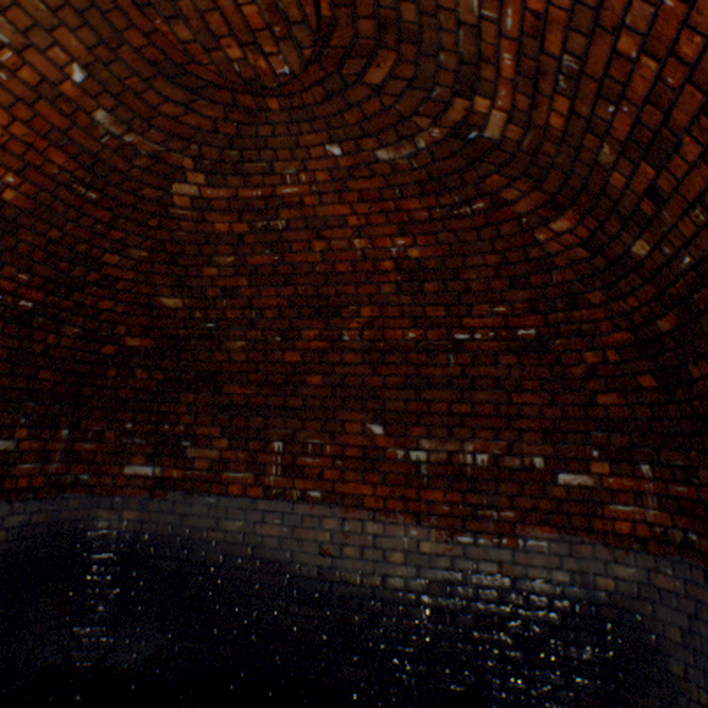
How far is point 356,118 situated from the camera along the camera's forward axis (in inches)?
130

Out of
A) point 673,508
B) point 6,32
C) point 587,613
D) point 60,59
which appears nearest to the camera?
point 6,32

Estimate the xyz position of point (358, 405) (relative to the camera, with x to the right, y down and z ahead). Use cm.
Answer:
(1, 40, 454)

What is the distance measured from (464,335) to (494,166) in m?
1.33

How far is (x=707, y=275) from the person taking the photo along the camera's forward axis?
8.61 feet

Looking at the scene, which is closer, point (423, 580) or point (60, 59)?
point (60, 59)

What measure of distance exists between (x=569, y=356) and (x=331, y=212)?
193 cm

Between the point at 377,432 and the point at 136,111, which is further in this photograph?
the point at 377,432

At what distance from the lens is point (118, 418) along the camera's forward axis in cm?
480

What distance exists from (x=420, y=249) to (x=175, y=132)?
184 centimetres

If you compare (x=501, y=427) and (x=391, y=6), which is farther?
(x=501, y=427)

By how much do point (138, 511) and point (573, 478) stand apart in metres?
3.47

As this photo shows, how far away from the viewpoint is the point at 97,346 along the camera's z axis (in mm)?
4531

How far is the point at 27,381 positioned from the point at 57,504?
1116 mm

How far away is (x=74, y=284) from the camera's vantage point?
404 cm

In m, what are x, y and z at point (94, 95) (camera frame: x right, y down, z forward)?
(-1.46, -1.45, 2.91)

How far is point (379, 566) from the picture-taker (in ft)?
14.5

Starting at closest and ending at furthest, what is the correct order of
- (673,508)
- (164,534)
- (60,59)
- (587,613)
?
(60,59)
(673,508)
(587,613)
(164,534)

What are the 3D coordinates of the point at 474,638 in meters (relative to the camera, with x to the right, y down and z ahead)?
(0.81, 1.97, 4.24)

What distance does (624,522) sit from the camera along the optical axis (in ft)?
13.2

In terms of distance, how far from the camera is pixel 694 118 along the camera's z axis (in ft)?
6.70

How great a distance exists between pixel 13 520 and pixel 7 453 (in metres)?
0.53

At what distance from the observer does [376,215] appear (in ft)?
12.8
